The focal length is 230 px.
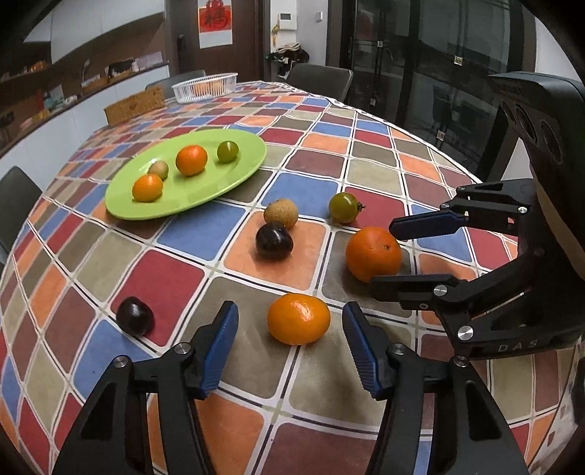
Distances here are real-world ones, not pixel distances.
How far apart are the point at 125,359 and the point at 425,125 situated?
156.0 centimetres

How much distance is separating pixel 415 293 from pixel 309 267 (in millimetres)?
82

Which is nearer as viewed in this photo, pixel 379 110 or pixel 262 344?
pixel 262 344

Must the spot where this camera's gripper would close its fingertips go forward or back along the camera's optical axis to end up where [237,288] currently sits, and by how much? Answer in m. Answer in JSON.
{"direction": "forward", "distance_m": 0.024}

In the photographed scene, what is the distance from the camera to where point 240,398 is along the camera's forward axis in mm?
105

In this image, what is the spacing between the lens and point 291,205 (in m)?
0.182

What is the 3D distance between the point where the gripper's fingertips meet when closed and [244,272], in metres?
0.050

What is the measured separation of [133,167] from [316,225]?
27.9cm

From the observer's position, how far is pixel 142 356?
0.115 meters

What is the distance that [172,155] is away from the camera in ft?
0.951

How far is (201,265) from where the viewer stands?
0.167m

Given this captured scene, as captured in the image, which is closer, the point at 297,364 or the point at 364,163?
the point at 297,364

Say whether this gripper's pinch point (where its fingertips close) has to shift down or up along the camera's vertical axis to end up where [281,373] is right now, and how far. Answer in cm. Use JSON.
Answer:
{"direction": "down", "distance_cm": 3.8}

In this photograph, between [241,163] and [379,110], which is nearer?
[241,163]

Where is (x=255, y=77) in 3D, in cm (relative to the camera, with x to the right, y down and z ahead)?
(-37.5, -184.6, 189.1)

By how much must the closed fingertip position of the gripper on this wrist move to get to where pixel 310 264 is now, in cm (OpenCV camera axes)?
(1.5, -2.3, 3.8)

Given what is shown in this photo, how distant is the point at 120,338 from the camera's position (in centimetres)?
12.1

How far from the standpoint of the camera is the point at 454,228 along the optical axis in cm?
12.7

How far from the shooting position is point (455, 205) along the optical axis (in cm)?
12.4

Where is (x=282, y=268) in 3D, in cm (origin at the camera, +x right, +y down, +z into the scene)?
(-0.6, 1.5, 16.5)

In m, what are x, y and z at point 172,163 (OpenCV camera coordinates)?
(-0.169, -0.122, 0.275)

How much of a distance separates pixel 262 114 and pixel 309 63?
186.0 cm

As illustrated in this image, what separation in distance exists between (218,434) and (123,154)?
508 mm

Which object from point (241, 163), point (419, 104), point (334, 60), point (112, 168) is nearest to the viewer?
point (241, 163)

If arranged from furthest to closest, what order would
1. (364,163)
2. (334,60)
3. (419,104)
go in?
(334,60) > (419,104) > (364,163)

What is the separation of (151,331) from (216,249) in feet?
0.275

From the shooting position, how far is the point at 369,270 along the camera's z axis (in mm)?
138
